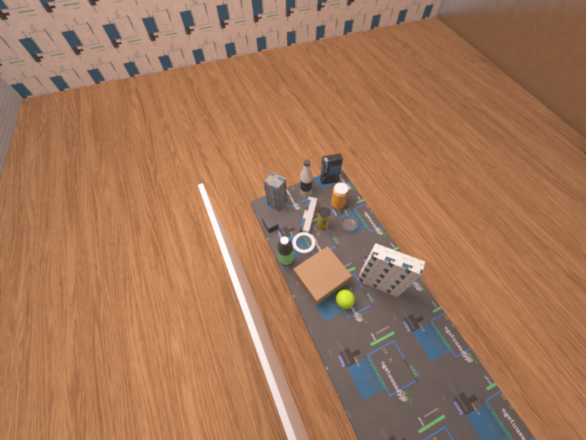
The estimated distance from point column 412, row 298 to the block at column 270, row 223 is 0.70 metres.
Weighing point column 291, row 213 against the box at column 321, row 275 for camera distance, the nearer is the box at column 321, row 275.
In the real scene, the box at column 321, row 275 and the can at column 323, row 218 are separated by 0.25 metres, point to point.
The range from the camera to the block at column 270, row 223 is 1.31 metres.
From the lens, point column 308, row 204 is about 1.37 metres away.
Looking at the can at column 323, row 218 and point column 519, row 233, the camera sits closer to the can at column 323, row 218.
